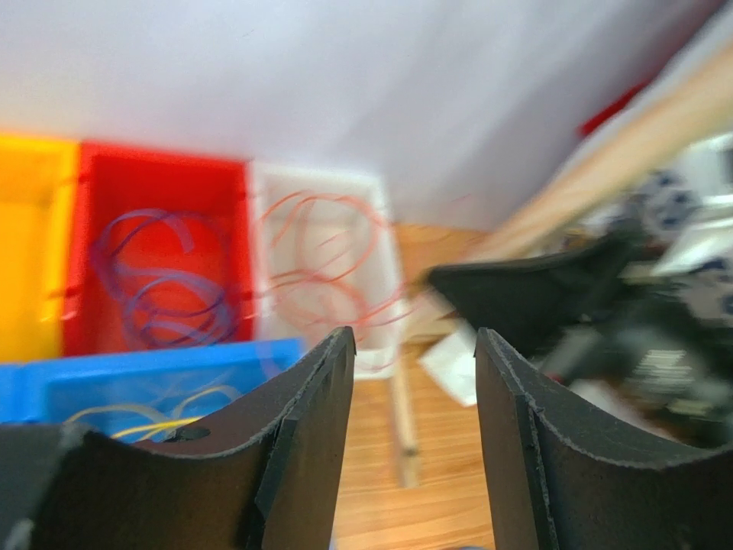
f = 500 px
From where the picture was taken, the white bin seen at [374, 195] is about 46.1 centimetres away.
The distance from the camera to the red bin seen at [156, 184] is 42.7 centimetres.
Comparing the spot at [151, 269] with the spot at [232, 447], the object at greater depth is the spot at [151, 269].
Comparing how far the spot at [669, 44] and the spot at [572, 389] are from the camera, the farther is the spot at [669, 44].
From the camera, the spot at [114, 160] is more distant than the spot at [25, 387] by 11.9 centimetres.
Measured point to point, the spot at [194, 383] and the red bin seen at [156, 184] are 18.7 centimetres apart.
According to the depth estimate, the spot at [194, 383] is 32.5 centimetres from the camera.
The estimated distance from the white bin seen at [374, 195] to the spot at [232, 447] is 40.8 centimetres.
